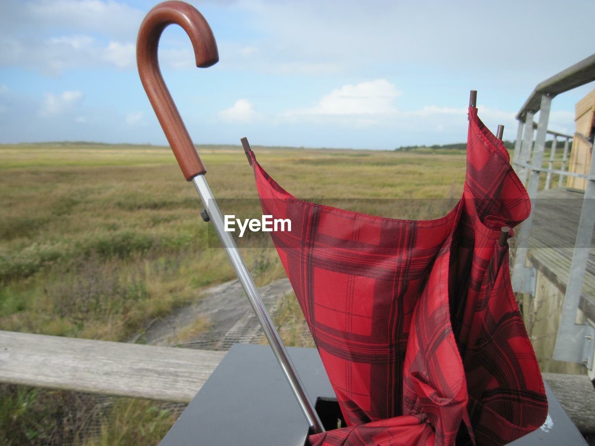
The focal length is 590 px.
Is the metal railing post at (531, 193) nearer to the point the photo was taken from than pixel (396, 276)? No
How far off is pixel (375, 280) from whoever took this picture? 1.1 meters
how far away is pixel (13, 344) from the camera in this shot 2.1 meters
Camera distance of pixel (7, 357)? 2.0 meters
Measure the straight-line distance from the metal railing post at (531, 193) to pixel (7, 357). 2.6 meters
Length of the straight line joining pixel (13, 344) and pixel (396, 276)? 1.6 meters
